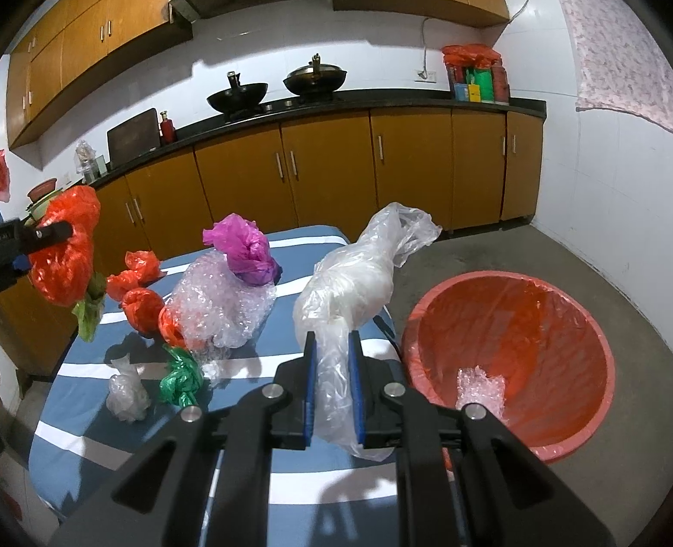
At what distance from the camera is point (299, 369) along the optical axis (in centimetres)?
9.1

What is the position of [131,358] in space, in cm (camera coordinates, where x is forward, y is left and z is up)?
(27.8, 28.8, -11.9)

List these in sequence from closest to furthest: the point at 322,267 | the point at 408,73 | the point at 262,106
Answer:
the point at 322,267
the point at 262,106
the point at 408,73

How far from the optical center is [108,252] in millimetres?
1027

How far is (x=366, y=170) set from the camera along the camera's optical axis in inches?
43.57

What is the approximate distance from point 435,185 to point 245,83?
1.239 meters

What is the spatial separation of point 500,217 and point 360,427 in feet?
5.483

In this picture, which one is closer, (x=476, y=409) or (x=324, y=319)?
(x=476, y=409)

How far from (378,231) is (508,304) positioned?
0.302 metres

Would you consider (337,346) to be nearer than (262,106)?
Yes

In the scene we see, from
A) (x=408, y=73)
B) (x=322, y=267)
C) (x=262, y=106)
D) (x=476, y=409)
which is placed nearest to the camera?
(x=476, y=409)

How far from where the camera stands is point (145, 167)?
2.898ft

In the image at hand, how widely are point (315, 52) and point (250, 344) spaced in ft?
5.466

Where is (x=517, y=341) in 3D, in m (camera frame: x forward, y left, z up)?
(0.349, -0.295, -0.111)

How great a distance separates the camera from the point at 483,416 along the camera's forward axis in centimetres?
6.2

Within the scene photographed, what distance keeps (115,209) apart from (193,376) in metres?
1.251

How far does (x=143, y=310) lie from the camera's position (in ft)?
0.987

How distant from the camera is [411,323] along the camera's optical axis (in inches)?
11.17

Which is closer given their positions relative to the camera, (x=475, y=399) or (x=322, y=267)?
(x=322, y=267)

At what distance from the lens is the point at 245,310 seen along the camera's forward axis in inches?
12.49

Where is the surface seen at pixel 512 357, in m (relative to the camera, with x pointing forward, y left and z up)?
(0.360, -0.298, -0.142)

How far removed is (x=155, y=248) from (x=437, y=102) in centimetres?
151.2

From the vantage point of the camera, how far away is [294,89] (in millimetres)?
1075
